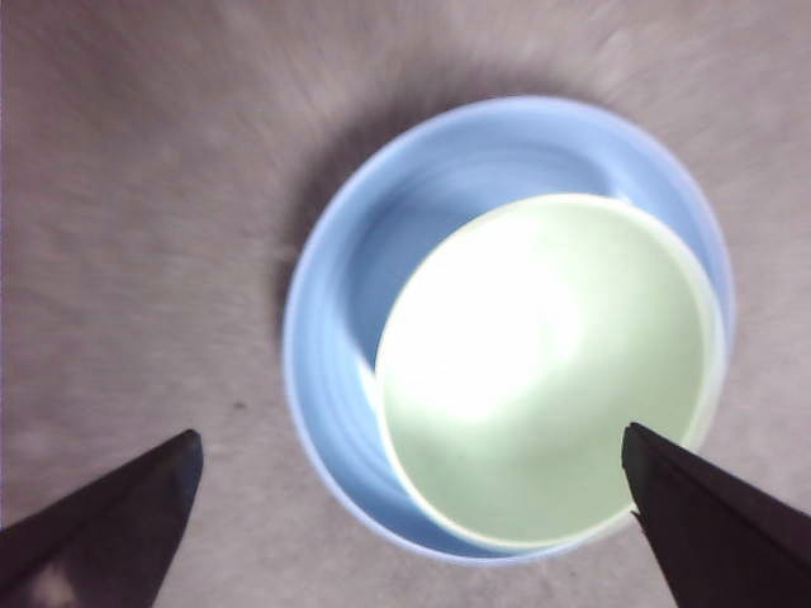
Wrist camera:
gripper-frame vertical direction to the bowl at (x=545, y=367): down
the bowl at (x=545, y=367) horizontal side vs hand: right
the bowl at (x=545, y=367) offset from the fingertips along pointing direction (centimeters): 13.9
